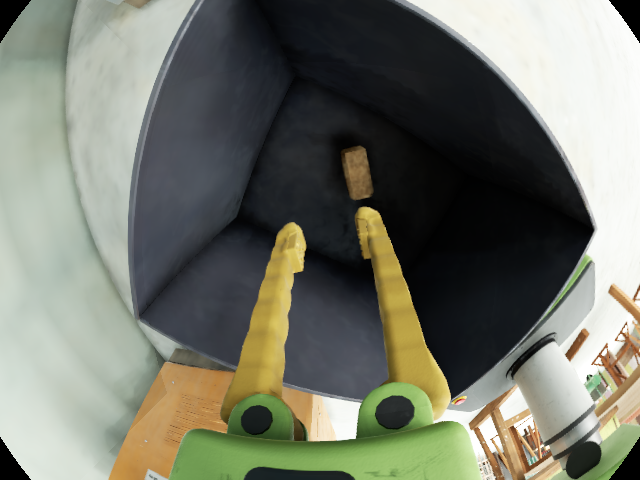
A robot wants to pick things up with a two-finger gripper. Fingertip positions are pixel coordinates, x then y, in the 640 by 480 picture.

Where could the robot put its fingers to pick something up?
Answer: [[339, 175], [372, 168]]

